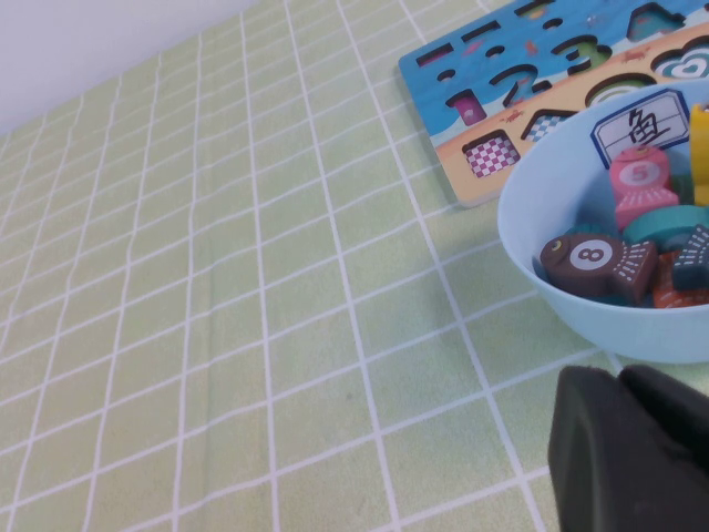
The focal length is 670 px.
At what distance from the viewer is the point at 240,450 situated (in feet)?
1.19

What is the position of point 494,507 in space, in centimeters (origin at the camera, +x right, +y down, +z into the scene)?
(5.7, 9.7, 28.1)

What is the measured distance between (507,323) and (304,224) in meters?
0.19

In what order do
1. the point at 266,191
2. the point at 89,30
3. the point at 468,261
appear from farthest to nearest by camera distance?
the point at 89,30, the point at 266,191, the point at 468,261

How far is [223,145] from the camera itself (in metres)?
0.63

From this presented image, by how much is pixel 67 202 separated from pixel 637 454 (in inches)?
27.88

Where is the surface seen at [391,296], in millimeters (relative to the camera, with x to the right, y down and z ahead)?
(21, 14, 393)

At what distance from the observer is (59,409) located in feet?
1.51

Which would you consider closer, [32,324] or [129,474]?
[129,474]

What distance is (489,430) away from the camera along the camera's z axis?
306mm

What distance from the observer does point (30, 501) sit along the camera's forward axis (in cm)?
41.0

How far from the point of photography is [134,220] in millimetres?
606

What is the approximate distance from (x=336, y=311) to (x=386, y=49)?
1.052ft

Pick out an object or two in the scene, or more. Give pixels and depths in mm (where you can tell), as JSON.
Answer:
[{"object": "green checked cloth", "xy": [277, 331], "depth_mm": 415}, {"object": "light blue bowl", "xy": [576, 321]}, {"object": "white label", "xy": [640, 126], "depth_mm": 354}]

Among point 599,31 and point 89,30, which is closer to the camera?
point 599,31

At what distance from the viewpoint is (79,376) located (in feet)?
1.57

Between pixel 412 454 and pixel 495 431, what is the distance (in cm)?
4.0

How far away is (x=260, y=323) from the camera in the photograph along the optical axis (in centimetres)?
42.8
